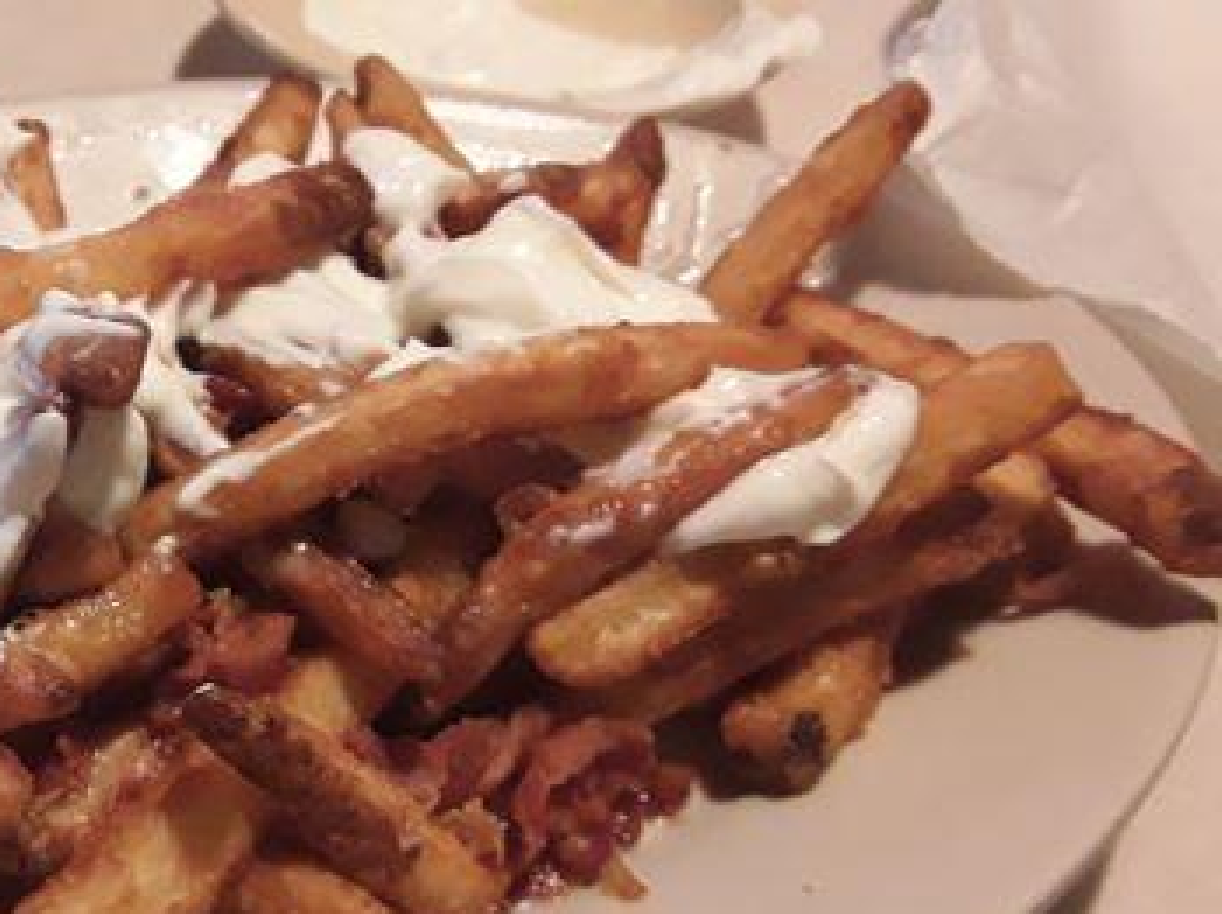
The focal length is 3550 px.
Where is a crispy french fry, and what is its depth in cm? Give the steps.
Pixel: (439, 425)
Edges: (131, 516), (775, 334)
Size in the image = sqrt((775 - 131)**2 + (516 - 334)**2) = 669 px
Real size ~ 8.4 cm
Depth = focal length * real size / size in the image = 3550 * 8.4 / 669 = 44.6 cm
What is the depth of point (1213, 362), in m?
0.544
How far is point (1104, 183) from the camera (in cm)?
57.9
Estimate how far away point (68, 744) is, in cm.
44.0
